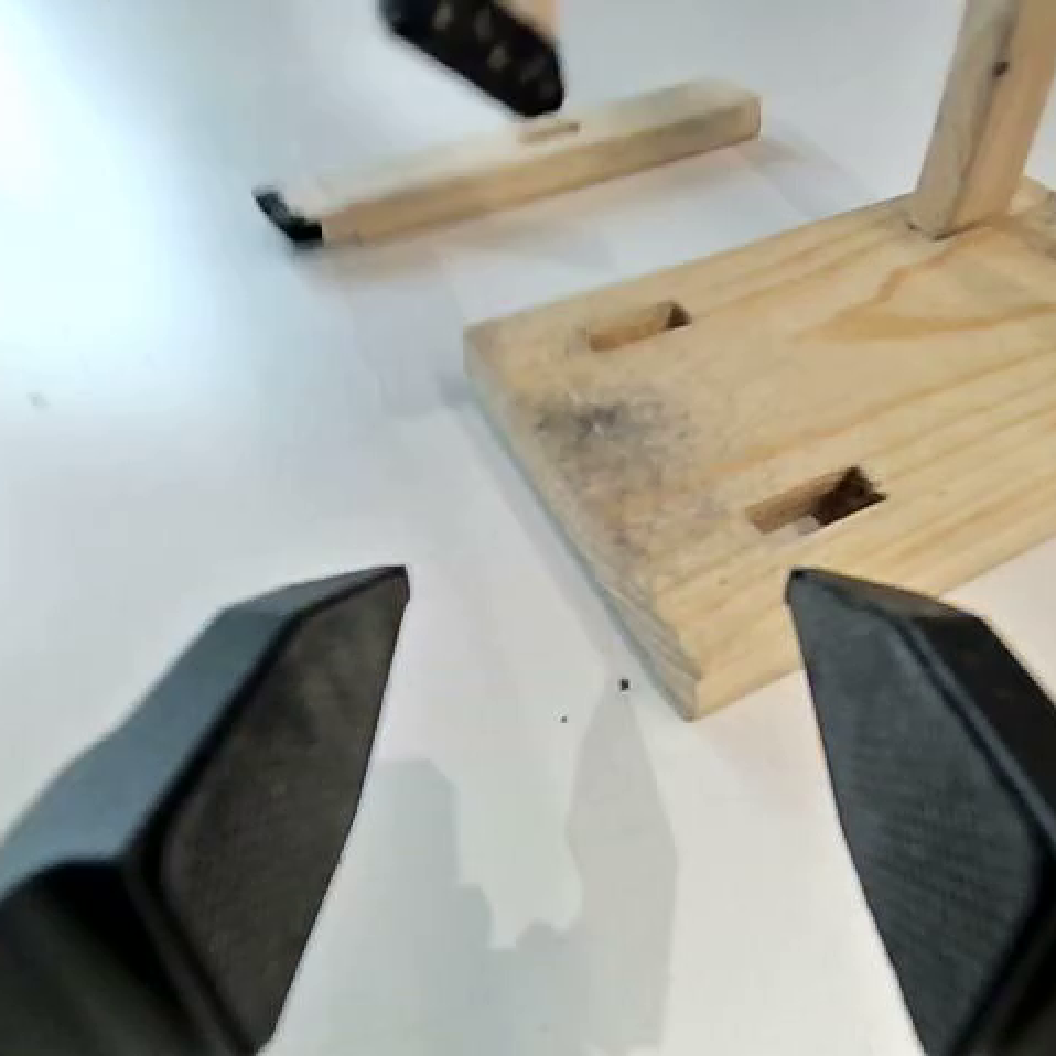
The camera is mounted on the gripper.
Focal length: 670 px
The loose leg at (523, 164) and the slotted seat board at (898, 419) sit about 8.2in from each other.
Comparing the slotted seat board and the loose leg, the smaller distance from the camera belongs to the slotted seat board.
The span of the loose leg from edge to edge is 1.4in.
